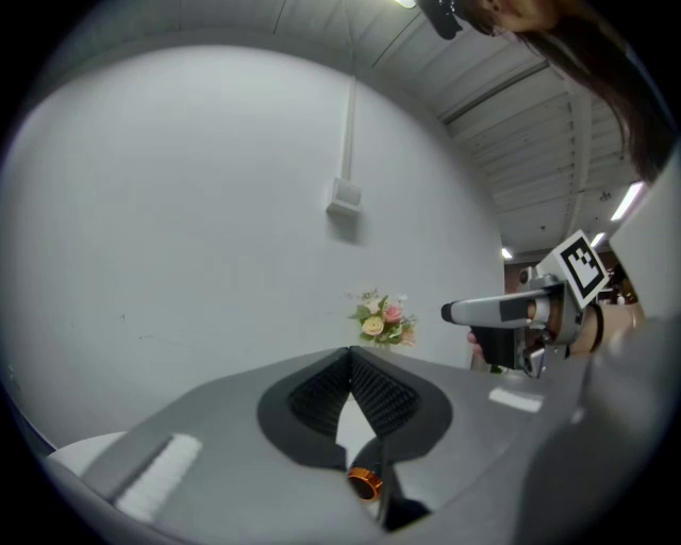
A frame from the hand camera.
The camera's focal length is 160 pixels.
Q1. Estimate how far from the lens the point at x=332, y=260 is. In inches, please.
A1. Roughly 16.2 inches

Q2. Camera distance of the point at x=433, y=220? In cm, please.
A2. Roughly 63.5 centimeters

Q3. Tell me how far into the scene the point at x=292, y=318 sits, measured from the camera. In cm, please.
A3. Roughly 35.4 centimeters

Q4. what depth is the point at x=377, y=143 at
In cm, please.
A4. Roughly 52.8 centimeters

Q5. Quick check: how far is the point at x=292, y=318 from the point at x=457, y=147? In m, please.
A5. Roughly 1.708 meters

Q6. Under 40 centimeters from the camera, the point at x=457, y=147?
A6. Nope

